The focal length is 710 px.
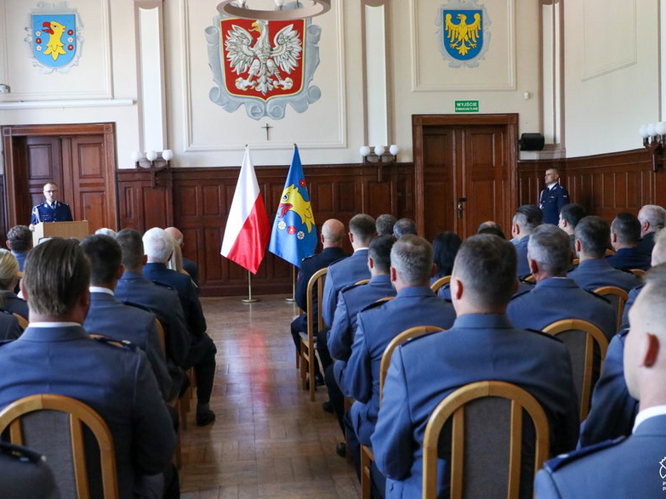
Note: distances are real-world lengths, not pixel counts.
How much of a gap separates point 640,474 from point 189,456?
10.1ft

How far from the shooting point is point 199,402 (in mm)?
4467

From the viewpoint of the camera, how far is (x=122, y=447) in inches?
76.0

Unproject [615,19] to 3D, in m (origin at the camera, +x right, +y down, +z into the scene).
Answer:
(3.62, -2.96, 9.18)

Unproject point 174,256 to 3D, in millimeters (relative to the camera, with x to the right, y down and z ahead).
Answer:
(-1056, 45, 4742)

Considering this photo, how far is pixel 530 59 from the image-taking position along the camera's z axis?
10465 mm

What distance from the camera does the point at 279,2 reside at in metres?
7.98

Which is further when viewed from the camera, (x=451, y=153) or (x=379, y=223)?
(x=451, y=153)

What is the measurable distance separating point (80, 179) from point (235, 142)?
2.29 meters

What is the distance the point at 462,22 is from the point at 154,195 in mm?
5045

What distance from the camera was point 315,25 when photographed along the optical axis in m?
10.1

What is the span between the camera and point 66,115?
384 inches

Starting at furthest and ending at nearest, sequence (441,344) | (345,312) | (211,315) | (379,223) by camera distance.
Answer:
(211,315), (379,223), (345,312), (441,344)

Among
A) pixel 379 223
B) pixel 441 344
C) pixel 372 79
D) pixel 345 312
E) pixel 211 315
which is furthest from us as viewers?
pixel 372 79

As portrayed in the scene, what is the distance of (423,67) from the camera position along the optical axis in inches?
404

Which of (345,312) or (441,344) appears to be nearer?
(441,344)

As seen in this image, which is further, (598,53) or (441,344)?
(598,53)

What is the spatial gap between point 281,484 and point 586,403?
1556 millimetres

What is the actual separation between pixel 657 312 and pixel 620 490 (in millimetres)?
294

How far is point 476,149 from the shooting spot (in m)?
10.6

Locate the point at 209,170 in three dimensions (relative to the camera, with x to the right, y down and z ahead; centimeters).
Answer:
(-173, -111, 994)

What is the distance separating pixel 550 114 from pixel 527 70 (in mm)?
720

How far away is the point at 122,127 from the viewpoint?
9.83 metres
